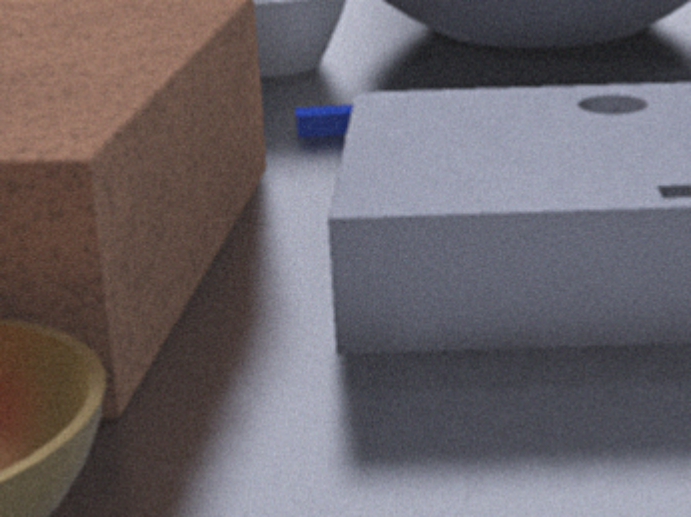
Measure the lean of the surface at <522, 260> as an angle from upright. Approx. 0°.
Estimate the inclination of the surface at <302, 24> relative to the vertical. Approx. 23°.
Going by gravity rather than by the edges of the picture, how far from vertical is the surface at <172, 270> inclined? Approx. 0°.
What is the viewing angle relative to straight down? Approx. 68°.
